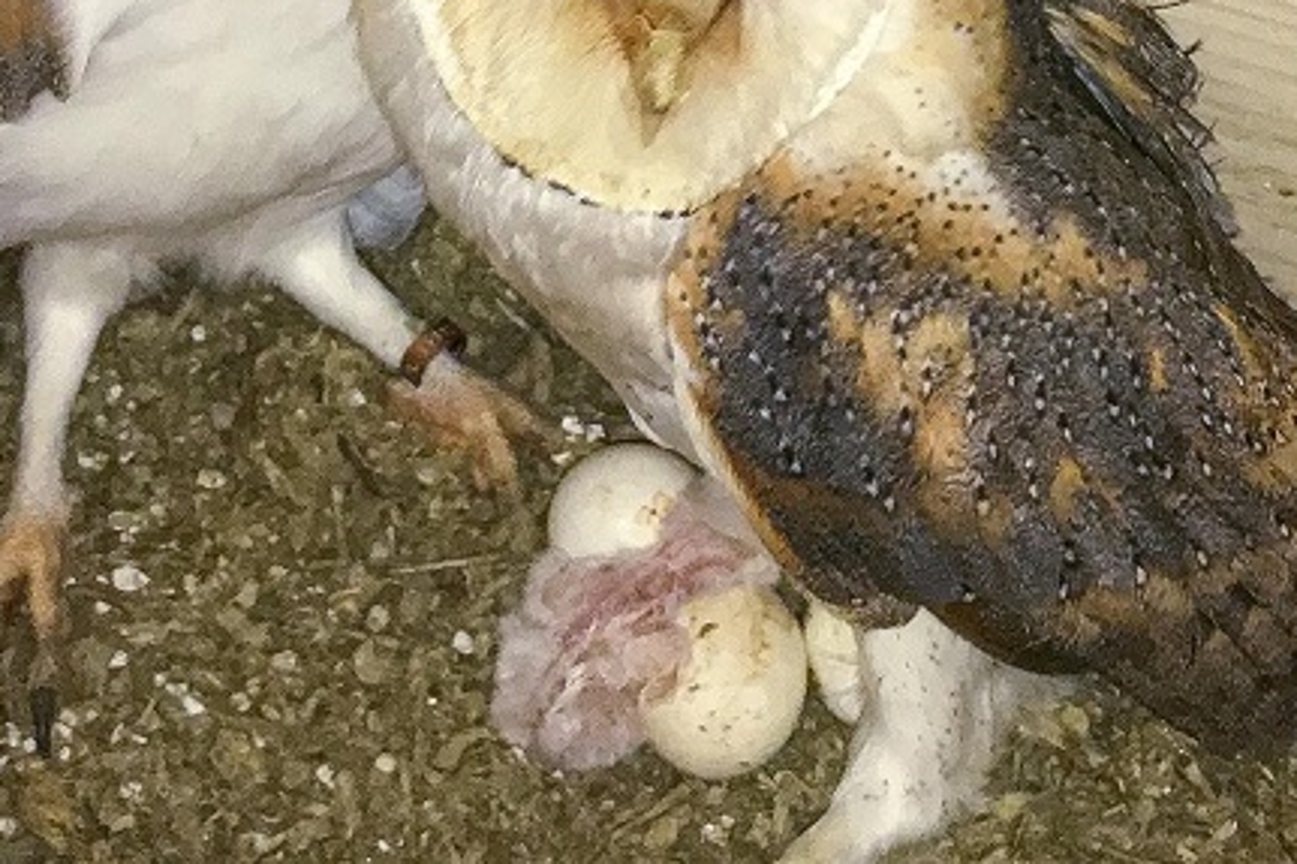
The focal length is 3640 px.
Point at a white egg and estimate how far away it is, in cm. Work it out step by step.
Location: (732, 684)
Endpoints: (696, 778), (768, 591)
Apparent size = √((768 − 696)² + (778 − 591)²) = 200 px
True size ≈ 3.3 cm
Depth = focal length × true size / apparent size = 3640 × 3.3 / 200 = 60.1 cm
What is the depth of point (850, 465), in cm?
51.8
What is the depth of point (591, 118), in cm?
51.5
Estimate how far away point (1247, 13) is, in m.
0.575
